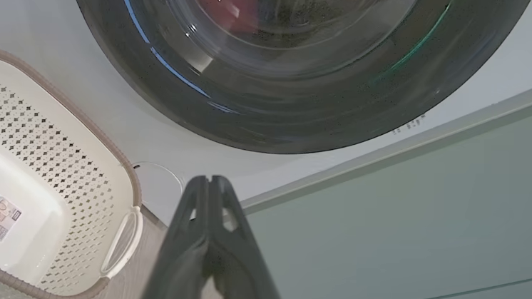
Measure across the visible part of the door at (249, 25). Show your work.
Actual span ≈ 46.4 cm
Opposite edges: (89, 25), (513, 25)
Span in pixels = 513 - 89 = 424 px
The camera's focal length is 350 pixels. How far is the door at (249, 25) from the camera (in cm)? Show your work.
Distance from the camera = focal length * actual span / span in pixels = 350 * 46.4 / 424 = 38.3 cm
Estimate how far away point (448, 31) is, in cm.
36.4
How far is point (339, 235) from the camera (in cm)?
63.6
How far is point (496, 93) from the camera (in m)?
0.406
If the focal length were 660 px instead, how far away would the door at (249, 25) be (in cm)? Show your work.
Distance from the camera = focal length * actual span / span in pixels = 660 * 46.4 / 424 = 72.2 cm
